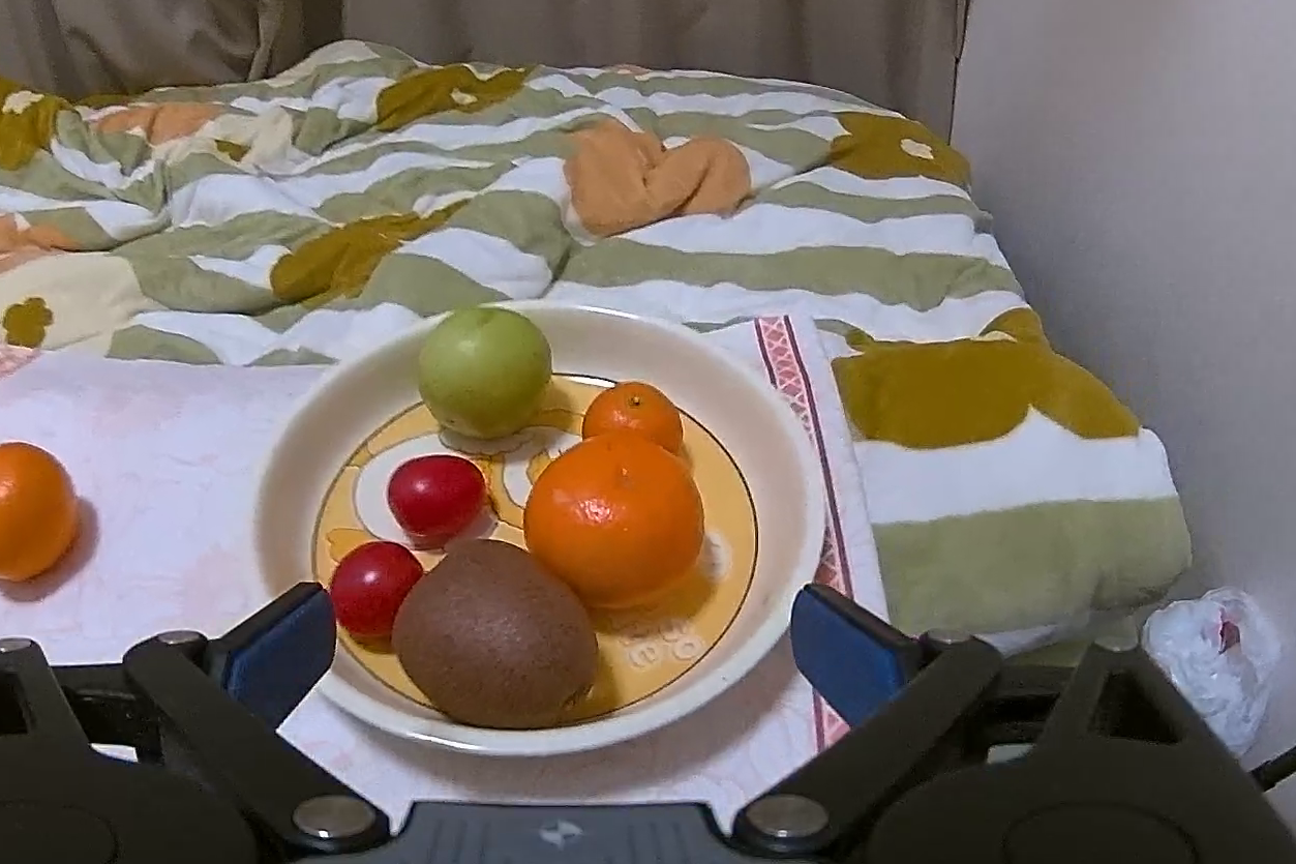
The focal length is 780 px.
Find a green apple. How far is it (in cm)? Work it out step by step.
Pixel: (486, 369)
Edge pixels: (416, 373), (552, 373)
Apparent size = 552 - 416 = 136 px
Physical size ≈ 5.2 cm
Distance = focal length × physical size / apparent size = 780 × 5.2 / 136 = 29.8 cm
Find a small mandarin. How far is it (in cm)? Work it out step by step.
Pixel: (633, 416)
Edge pixels: (590, 406), (680, 422)
Apparent size = √((680 - 590)² + (422 - 406)²) = 91 px
Physical size ≈ 3.4 cm
Distance = focal length × physical size / apparent size = 780 × 3.4 / 91 = 29.1 cm
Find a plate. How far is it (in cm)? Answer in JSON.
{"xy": [786, 499], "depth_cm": 25.9}
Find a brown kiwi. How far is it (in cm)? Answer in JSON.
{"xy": [496, 633], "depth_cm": 20.5}
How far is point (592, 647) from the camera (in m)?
0.207
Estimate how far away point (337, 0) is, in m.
1.223
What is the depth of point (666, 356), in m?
0.316
